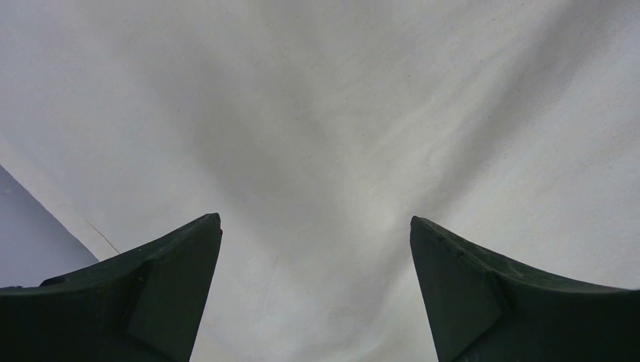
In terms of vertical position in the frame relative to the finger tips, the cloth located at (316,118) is further up.
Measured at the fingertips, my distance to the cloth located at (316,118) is 93mm.
